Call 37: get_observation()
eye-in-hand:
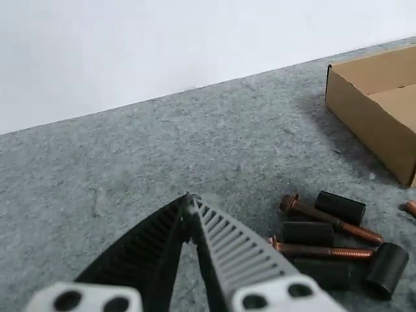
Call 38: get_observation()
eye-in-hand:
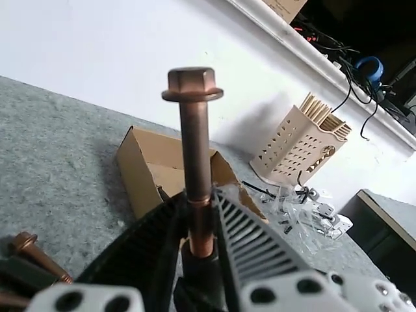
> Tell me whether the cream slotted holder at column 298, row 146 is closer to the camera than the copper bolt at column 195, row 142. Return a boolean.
False
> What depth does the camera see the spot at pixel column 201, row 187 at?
11.8 centimeters
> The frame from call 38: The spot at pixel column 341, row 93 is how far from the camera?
72.9 centimeters
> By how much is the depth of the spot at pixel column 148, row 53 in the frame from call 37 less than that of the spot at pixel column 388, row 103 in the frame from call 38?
47.3 centimeters
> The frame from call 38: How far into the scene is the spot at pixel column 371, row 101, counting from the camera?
79.1 centimeters
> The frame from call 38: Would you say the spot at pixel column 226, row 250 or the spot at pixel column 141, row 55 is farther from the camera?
The spot at pixel column 141, row 55
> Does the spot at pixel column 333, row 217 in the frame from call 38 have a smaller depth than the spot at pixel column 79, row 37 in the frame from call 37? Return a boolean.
False
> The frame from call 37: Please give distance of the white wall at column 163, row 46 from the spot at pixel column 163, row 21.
3.2 centimeters
